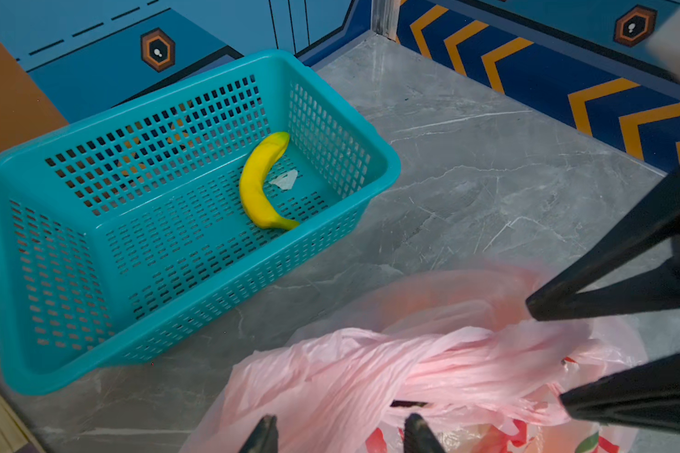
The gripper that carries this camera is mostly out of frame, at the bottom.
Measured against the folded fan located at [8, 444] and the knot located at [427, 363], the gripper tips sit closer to the knot.
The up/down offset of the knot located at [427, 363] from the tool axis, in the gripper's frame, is 0.021 m down.
